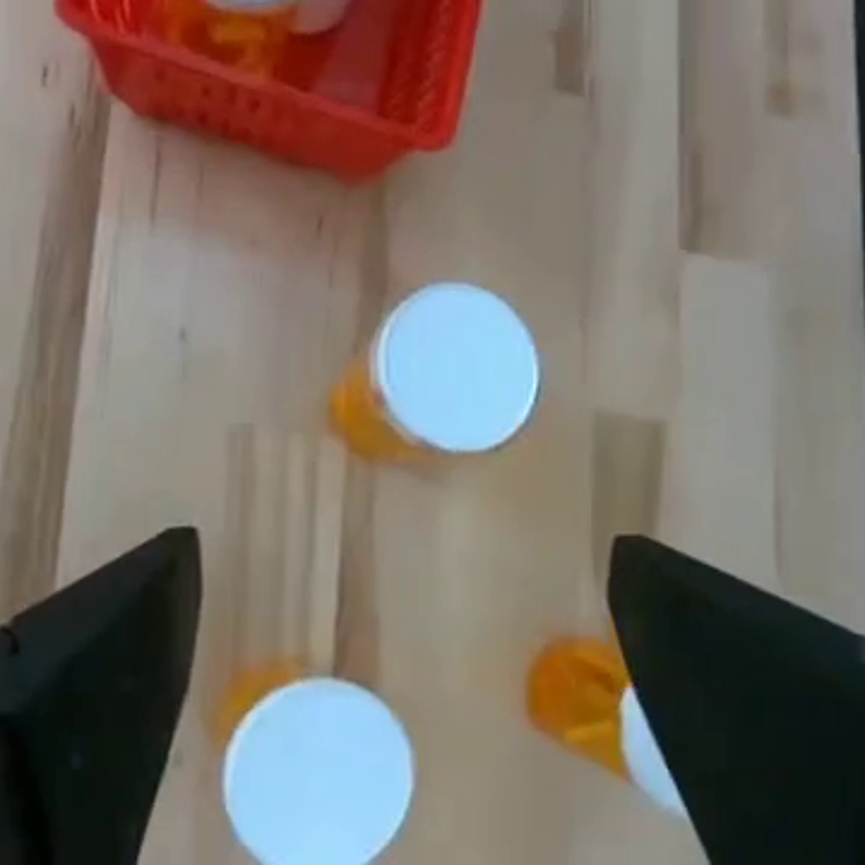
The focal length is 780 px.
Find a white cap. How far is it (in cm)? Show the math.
Location: (318, 758)
Edges: (224, 771), (412, 771)
Apparent size = 412 - 224 = 188 px
Actual size ≈ 4.5 cm
Distance = focal length * actual size / apparent size = 780 * 4.5 / 188 = 18.7 cm
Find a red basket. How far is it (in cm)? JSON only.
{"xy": [332, 135], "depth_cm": 23.2}
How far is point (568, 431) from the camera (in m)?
0.284
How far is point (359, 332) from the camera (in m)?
0.268
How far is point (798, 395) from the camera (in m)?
0.313
